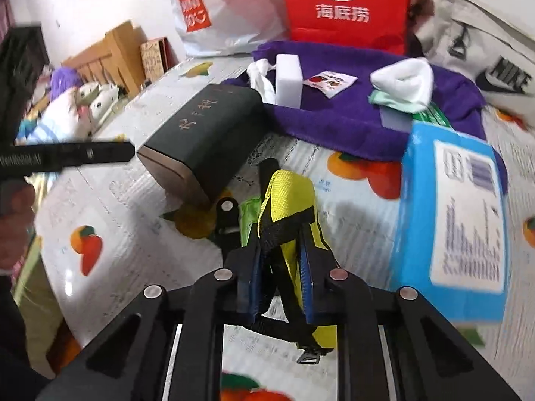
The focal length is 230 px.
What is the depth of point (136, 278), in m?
0.172
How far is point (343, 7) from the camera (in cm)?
31.4
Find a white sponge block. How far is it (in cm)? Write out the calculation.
Position in the image: (289, 75)
Edges: (275, 81), (302, 81)
Apparent size = 302 - 275 = 27 px
Actual size ≈ 3.1 cm
Depth = focal length × actual size / apparent size = 230 × 3.1 / 27 = 26.4 cm
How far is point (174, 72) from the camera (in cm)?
45.5
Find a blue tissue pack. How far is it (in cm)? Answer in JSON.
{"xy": [451, 250], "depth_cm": 10.4}
